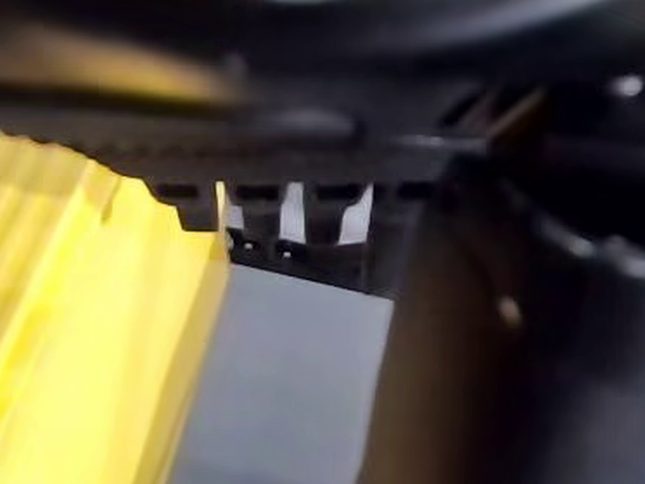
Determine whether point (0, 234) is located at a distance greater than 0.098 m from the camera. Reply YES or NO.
YES
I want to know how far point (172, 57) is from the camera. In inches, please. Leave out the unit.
1.7
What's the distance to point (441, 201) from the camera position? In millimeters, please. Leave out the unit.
57
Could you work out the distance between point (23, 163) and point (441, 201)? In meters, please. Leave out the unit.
0.199
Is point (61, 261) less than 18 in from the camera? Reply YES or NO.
YES
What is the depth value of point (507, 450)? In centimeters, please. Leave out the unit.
4.2
